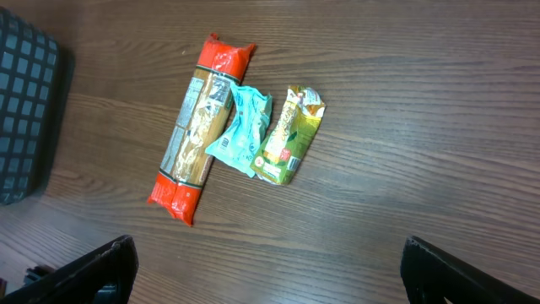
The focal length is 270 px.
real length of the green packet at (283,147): 14.0cm
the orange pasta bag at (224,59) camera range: 42.7cm
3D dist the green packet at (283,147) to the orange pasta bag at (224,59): 17.6cm
